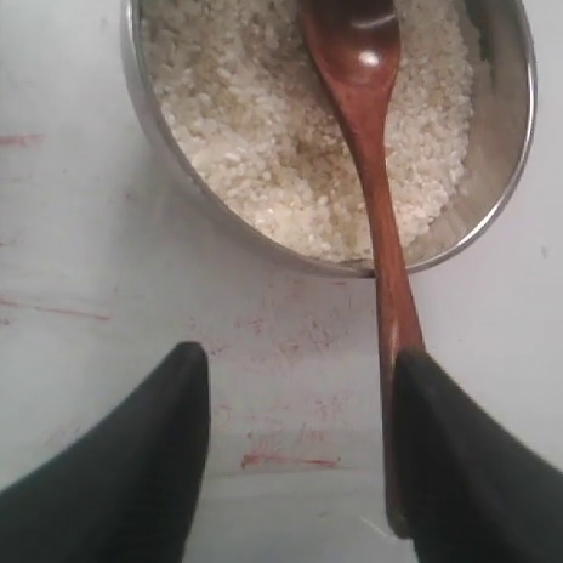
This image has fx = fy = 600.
- Moving forward 2 inches along where it's aimed, does the hand stay short of the spoon @ (x=350, y=24)? Return JSON.
- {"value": true}
- How much further along its pointing direction must the tool tip go to reach the level of the rice @ (x=250, y=118), in inches? Return JSON.
- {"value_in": 3.7}
- Are you pointing at the spoon @ (x=350, y=24) closely enough that the miss is under 2 inches? Return JSON.
- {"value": false}
- how far ahead along the gripper direction is the bowl @ (x=493, y=16)
Answer in inches. Return JSON.
- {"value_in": 5.3}
